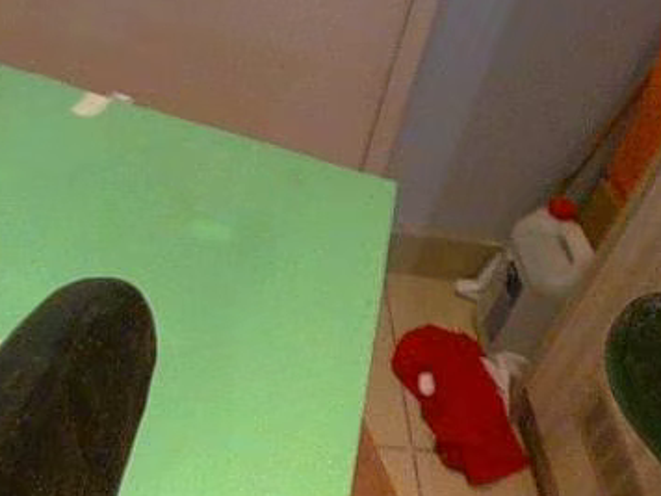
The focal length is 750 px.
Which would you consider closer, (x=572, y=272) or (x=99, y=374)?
(x=99, y=374)

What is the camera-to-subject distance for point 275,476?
13.75 inches

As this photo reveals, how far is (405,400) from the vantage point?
3.535 feet

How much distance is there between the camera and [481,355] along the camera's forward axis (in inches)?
43.81

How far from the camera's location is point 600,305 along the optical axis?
89.3cm

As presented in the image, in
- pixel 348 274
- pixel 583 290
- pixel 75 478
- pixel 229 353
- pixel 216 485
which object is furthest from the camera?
pixel 583 290

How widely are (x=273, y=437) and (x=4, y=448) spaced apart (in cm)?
31.2

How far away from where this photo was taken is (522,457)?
1.02 metres

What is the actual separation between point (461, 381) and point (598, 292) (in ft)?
0.82

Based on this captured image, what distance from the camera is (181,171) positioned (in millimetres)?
527

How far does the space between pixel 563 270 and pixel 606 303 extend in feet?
0.44

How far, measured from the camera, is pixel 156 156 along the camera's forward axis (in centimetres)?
53.4

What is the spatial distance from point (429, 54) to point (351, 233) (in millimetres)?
596

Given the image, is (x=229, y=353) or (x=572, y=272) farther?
(x=572, y=272)

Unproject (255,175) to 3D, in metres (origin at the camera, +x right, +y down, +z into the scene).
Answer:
(-0.055, -0.051, 0.544)

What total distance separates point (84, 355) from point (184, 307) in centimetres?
34.6

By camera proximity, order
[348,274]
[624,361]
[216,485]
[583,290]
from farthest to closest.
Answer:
[583,290], [348,274], [216,485], [624,361]

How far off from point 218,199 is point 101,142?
0.10 metres

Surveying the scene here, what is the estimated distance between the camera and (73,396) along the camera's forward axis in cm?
7.6

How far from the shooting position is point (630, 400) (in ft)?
0.33

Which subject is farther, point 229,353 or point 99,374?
point 229,353

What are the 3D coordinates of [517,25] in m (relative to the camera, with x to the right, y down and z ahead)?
(0.249, -0.298, 1.019)

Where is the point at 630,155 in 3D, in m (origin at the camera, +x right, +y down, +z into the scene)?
(0.399, -0.123, 1.012)
